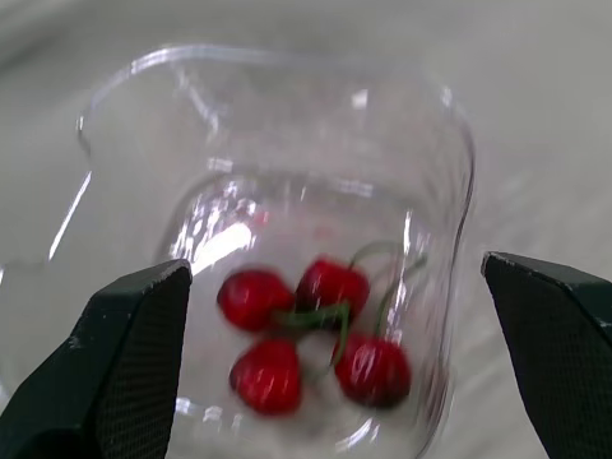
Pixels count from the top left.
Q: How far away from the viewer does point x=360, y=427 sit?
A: ~20.6 cm
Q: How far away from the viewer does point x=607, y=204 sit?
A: ~23.4 cm
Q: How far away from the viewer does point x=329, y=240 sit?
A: ~24.6 cm
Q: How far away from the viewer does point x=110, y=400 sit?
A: ~6.0 cm
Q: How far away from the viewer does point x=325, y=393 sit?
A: ~21.4 cm
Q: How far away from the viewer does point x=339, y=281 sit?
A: ~21.4 cm
